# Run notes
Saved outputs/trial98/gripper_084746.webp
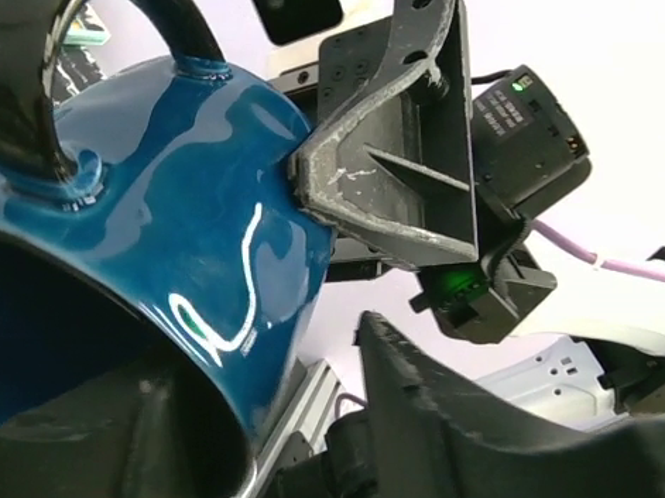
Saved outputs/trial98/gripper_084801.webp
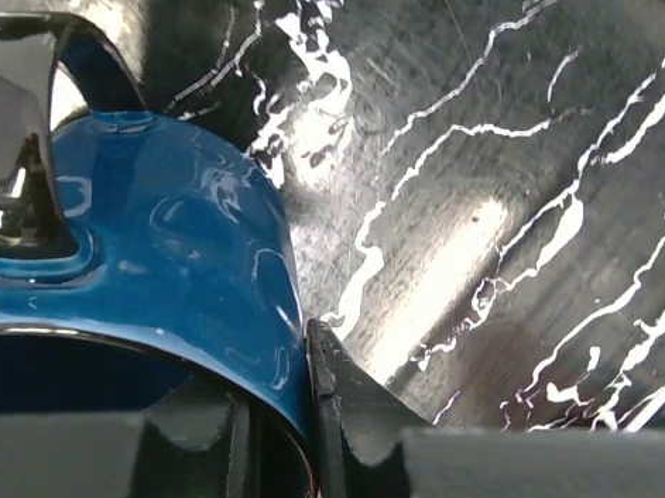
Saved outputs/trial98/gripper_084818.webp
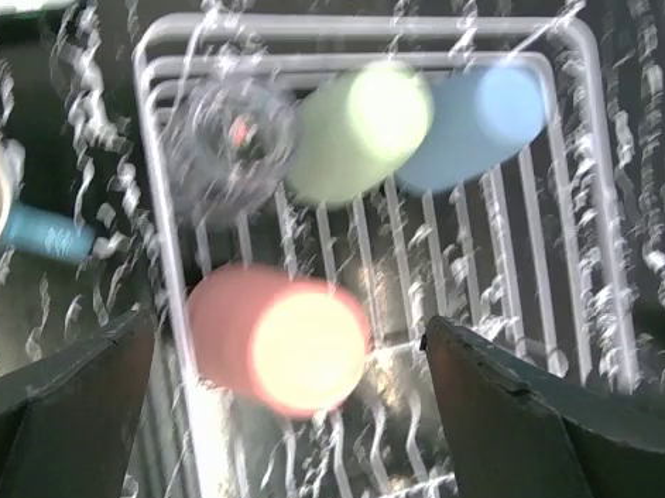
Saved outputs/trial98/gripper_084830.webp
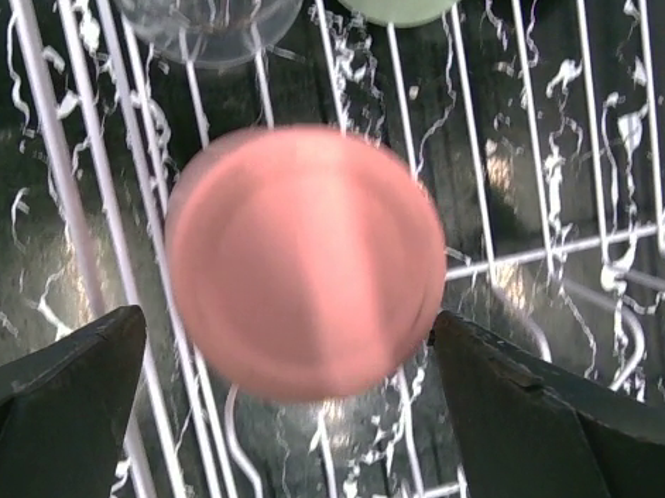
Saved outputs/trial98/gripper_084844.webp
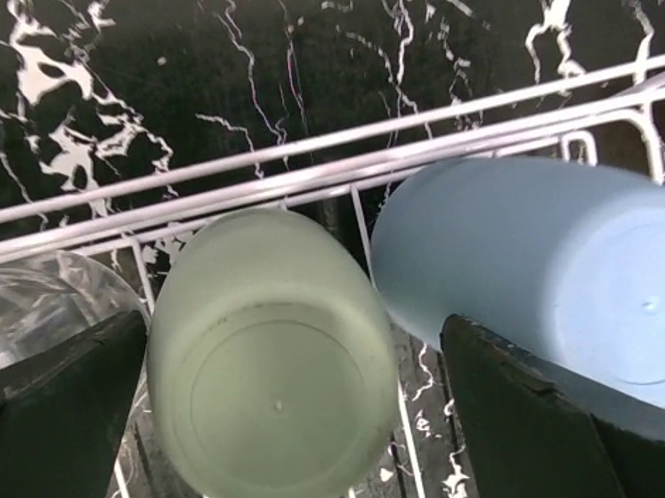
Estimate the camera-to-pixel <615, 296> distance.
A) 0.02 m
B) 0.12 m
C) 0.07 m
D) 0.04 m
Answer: B)
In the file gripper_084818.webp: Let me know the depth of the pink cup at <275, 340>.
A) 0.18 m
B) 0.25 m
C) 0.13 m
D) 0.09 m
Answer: B)
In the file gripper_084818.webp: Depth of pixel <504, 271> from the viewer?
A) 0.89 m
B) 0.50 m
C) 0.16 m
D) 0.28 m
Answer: B)
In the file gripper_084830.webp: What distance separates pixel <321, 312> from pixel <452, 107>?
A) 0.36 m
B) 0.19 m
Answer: B)
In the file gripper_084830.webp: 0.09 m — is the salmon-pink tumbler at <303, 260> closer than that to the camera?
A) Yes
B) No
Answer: B)
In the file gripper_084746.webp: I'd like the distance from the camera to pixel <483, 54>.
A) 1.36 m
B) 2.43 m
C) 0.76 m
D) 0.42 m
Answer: C)
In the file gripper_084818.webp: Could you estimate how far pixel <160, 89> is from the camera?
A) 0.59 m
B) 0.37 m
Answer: B)
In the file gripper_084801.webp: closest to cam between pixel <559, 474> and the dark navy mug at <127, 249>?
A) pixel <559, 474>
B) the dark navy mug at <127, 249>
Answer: A)
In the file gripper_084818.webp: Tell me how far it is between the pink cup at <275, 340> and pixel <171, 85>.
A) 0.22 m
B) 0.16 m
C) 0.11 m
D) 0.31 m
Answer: A)
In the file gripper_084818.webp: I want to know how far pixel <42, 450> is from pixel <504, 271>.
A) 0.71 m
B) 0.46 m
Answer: B)
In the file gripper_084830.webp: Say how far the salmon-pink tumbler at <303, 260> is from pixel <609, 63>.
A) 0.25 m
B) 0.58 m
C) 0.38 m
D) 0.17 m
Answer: A)
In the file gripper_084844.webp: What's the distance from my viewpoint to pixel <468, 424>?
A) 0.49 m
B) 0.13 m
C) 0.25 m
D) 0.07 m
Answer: B)
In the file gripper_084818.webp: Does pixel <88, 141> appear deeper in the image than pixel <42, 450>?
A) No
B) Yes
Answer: B)
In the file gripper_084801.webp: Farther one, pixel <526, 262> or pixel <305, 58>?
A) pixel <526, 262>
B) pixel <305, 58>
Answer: A)
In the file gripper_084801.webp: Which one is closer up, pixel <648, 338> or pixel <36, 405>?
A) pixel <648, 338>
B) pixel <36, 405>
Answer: B)
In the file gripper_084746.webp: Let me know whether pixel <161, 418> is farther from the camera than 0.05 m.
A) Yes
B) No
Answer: A)
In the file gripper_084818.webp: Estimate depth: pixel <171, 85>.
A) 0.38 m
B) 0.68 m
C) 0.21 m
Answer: A)
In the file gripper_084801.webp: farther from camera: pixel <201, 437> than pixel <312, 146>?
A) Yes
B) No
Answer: B)
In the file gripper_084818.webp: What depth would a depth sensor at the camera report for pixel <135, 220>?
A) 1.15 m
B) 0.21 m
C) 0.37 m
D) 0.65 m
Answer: C)
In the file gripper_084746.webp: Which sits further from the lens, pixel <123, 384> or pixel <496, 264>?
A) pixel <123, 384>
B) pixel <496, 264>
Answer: B)
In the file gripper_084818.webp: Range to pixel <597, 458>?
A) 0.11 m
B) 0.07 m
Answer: B)
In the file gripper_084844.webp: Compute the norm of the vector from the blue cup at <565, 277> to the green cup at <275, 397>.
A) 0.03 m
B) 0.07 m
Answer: B)
